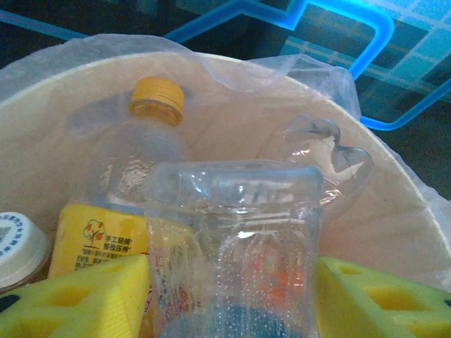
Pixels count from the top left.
<question>Were this image turned on its side clockwise, would the yellow cap at column 153, row 88 be shown above or below the white cap at column 24, row 244?</question>
<answer>Below</answer>
<question>Would moving the bottle at column 102, row 223 leftward in the camera view bring it horizontally closer to the white cap at column 24, row 244?</question>
<answer>Yes</answer>
<question>Should the camera pan right to bring the bottle at column 102, row 223 to the centre of the shot?</question>
<answer>No</answer>
